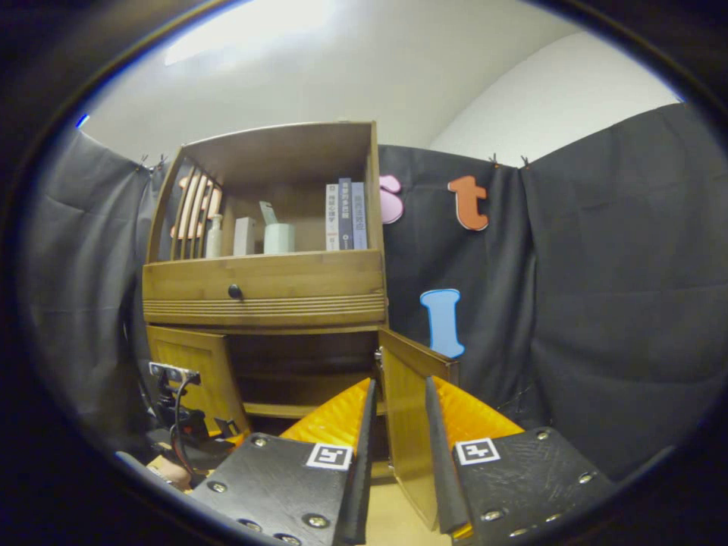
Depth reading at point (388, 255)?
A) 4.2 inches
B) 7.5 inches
B) 7.5 inches
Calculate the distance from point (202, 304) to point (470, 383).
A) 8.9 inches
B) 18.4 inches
A) 8.9 inches
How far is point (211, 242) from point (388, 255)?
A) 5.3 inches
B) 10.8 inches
A) 5.3 inches
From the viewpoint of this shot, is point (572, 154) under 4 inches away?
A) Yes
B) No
B) No
